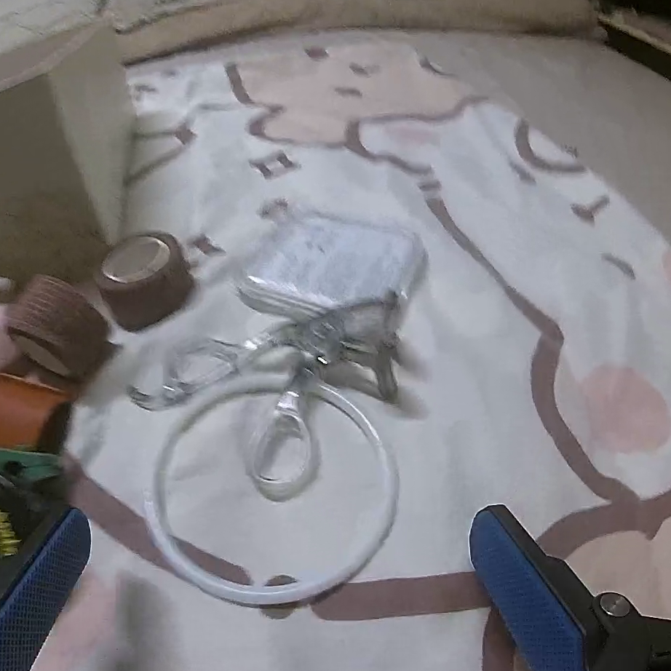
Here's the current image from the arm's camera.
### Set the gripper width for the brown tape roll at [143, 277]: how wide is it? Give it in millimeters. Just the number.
38

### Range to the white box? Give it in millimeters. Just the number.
153

